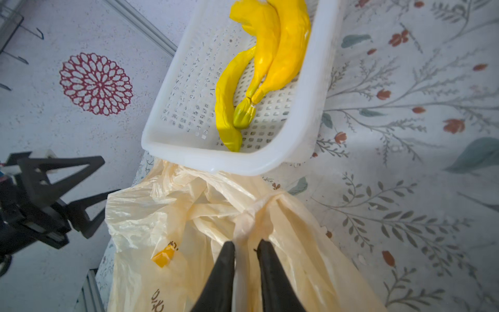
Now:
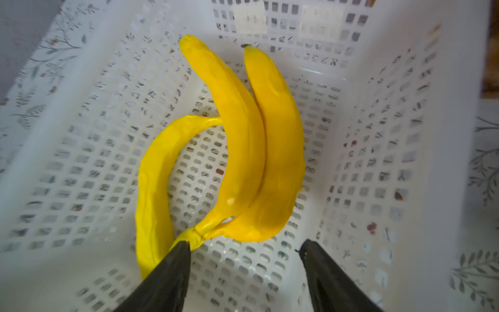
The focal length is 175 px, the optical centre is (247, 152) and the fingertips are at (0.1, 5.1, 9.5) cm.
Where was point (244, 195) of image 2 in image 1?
[267, 48]
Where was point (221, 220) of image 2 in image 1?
[259, 80]
